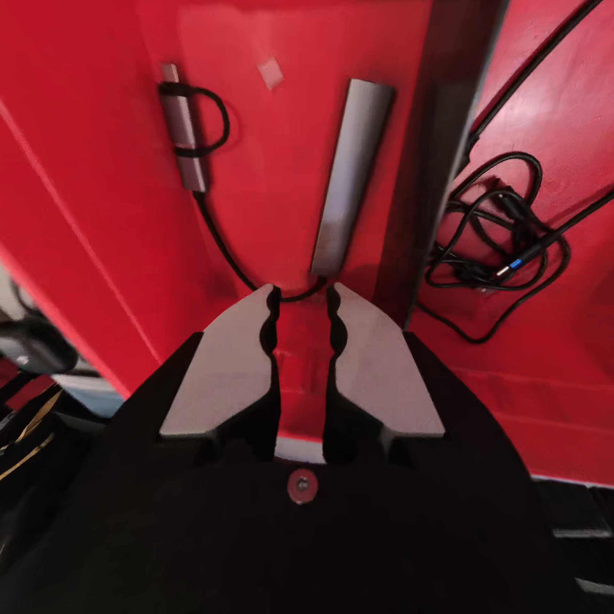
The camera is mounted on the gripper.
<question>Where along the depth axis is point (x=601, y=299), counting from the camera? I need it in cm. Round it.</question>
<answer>Roughly 16 cm.</answer>
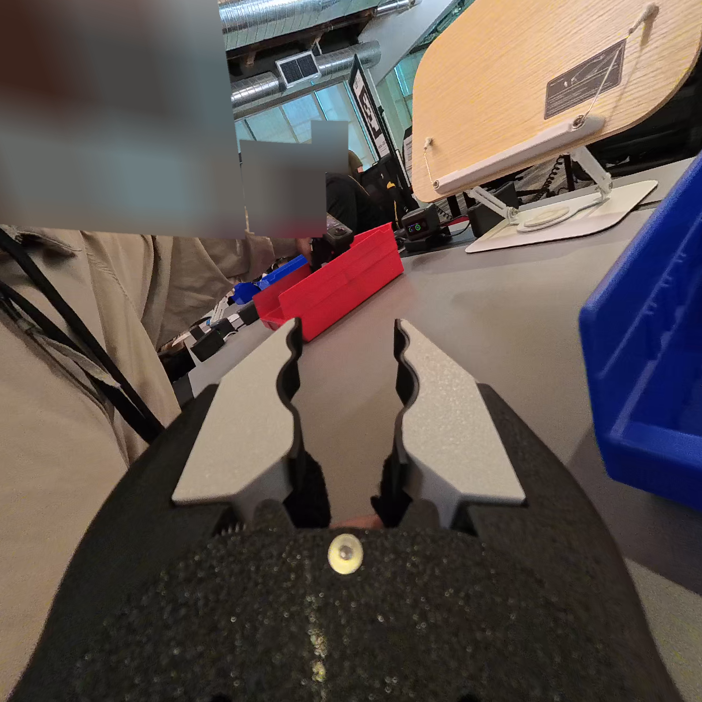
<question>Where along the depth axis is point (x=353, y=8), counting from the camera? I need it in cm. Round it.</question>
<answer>Roughly 367 cm.</answer>
